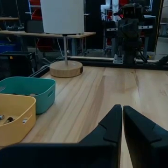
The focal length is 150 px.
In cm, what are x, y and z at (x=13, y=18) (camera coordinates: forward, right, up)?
(334.5, -141.6, 134.2)

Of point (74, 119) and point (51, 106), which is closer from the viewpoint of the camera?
point (74, 119)

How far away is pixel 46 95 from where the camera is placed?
39.5 cm

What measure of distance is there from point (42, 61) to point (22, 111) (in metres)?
3.106

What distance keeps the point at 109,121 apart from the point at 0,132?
0.894 ft

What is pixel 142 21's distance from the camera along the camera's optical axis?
0.507 metres

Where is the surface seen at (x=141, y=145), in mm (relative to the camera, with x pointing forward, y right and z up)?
(66, 26, -28)

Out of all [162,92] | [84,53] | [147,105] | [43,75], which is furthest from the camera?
[84,53]

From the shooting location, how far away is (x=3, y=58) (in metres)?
2.432

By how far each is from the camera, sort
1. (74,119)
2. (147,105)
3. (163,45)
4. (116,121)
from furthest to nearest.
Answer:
(163,45)
(147,105)
(74,119)
(116,121)

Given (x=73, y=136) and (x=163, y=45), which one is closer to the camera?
(x=73, y=136)

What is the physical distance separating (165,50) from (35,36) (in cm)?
332.1

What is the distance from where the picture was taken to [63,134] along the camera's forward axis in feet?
1.091

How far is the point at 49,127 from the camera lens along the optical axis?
14.01 inches

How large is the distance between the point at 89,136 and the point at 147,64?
708 mm

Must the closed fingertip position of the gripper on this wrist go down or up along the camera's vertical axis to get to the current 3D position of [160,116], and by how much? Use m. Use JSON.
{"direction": "down", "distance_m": 0.064}

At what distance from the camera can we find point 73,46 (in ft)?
9.388

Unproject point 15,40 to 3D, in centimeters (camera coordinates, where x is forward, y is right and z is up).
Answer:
(323.8, -133.6, 85.6)

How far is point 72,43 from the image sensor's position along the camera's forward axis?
283.6 cm

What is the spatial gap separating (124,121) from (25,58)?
2466 mm

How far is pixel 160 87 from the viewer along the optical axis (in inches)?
20.18

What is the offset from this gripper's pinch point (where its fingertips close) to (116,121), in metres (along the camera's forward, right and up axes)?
(-0.031, -0.011, 0.001)

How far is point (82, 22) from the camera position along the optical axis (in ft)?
1.948

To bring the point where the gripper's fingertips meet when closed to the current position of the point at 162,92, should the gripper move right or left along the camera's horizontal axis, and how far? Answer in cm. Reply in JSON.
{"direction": "right", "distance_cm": 23.5}

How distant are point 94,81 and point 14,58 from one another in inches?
82.87

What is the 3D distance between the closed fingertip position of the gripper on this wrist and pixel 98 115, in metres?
0.287

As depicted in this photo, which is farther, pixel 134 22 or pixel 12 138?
pixel 134 22
